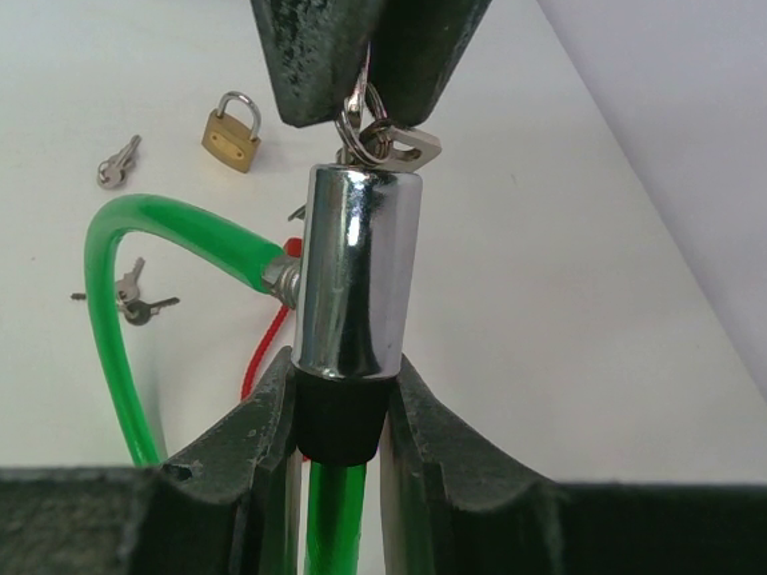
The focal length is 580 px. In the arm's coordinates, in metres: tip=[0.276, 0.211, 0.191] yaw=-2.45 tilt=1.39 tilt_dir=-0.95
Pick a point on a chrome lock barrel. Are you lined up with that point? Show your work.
Chrome lock barrel: at (358, 271)
Spot straight below the gripper: (345, 362)
Gap right in the picture ≈ -0.015 m (as if seen from straight overhead; perspective puts the point's pixel right of the landing spot)
Gap up in the picture ≈ -0.001 m
Picture right, in the arm's axes = (cos(yaw), sin(yaw)) = (cos(-2.45), sin(-2.45)) = (-0.770, -0.638)
Picture up, in the arm's axes = (-sin(yaw), cos(yaw)) = (0.638, -0.770)
Move = gap right × picture right + gap up × picture up = -0.015 × (-0.770, -0.638) + (-0.001) × (0.638, -0.770) = (0.011, 0.010) m
Target = tip + move = (0.276, 0.211) + (0.011, 0.010) = (0.287, 0.221) m
Length of the move = √(0.011² + 0.010²) = 0.015 m
Lined up (within 0.02 m)? 0.015 < 0.02, so yes
